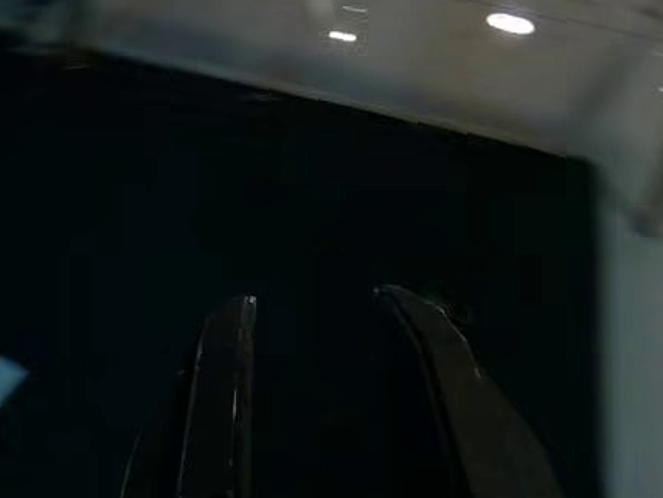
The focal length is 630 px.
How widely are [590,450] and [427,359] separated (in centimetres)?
83.1

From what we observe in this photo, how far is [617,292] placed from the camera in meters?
0.96

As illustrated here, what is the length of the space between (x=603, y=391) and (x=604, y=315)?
0.12m

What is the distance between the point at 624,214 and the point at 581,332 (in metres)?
0.25

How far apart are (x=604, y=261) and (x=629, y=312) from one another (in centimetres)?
8.5

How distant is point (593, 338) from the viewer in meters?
0.91

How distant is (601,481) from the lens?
0.81 metres

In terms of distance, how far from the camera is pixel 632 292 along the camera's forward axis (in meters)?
0.96

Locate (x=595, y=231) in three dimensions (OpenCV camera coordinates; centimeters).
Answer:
(40.3, -2.7, 101.8)

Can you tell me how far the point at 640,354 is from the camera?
0.91 meters

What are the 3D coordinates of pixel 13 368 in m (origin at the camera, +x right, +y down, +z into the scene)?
(-0.416, 0.157, 0.797)

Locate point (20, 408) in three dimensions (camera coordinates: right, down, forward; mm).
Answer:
(-390, 202, 768)

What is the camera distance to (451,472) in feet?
0.24

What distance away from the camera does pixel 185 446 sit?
0.07 meters

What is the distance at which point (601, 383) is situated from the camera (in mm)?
877

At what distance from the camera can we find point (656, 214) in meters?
0.99
